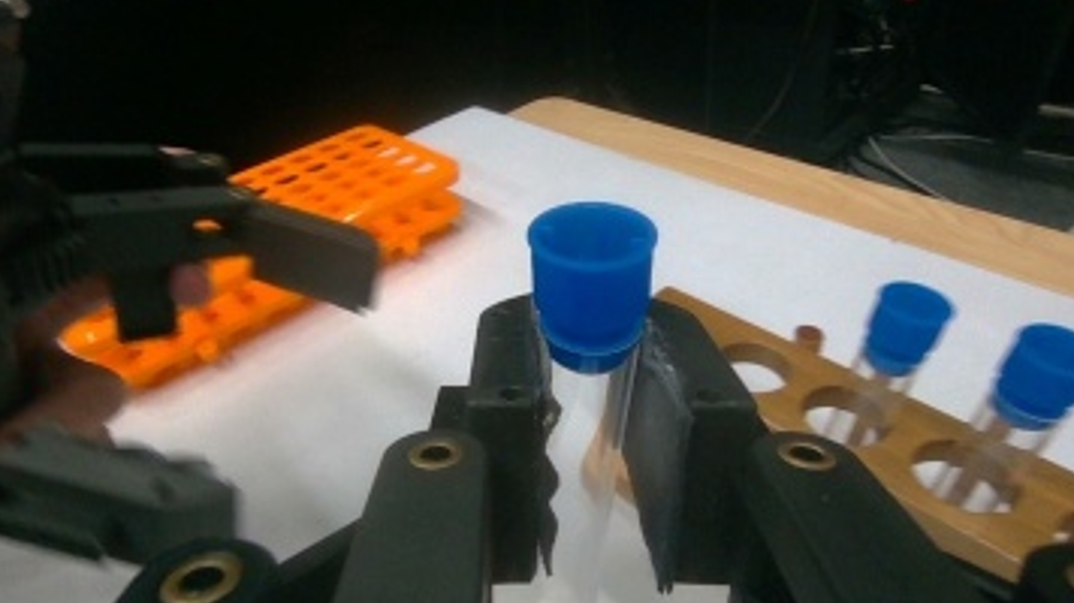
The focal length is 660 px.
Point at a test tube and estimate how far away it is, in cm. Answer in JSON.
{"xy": [912, 312], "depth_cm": 14.9}
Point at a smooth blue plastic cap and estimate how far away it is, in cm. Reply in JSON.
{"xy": [1054, 366], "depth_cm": 13.1}
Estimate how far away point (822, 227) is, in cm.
39.9
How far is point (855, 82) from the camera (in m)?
1.632
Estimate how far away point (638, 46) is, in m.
1.602
